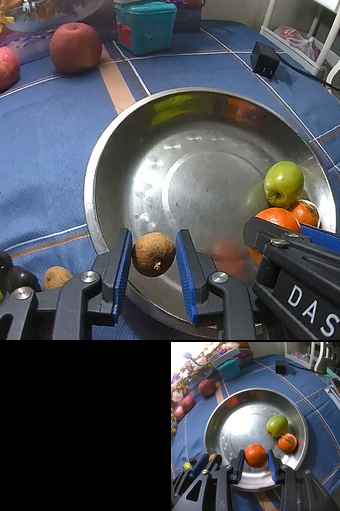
Input: Has the small brown fruit at (153,255) got more than 0.05 m of space between it and the camera? True or false?
Output: true
Input: Distance from camera: which is greater, the steel bowl at (111,153) or the surface at (222,87)?
Output: surface at (222,87)
Input: What's the spatial distance between the surface at (222,87) and the steel bowl at (111,153)? Report lengths in m. Leave out the unit.
Output: 0.198
Input: closer to camera: the surface at (97,318) or the surface at (285,82)?
Output: surface at (97,318)
Input: Check the photo: how much farther is the surface at (232,137) than the surface at (144,266)? Report lengths in m. Leave out the unit.
Output: 0.128
